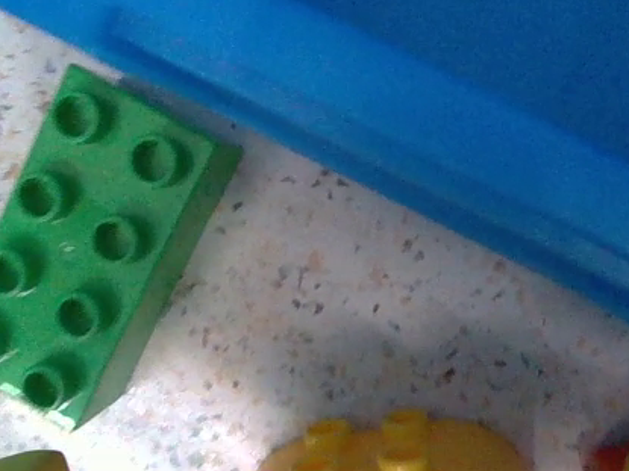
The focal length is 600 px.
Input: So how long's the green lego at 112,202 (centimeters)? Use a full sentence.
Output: A ruler laid along the green lego at 112,202 would read about 6.2 cm.
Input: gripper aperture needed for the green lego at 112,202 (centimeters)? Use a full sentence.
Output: From the image, the width of the green lego at 112,202 is estimated at 3.5 cm.
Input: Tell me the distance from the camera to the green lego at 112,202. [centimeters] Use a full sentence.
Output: From where the picture was taken, the green lego at 112,202 is about 10.9 cm away.
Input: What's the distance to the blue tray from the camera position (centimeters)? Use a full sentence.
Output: Looking through the camera, the blue tray is about 11.2 cm away.
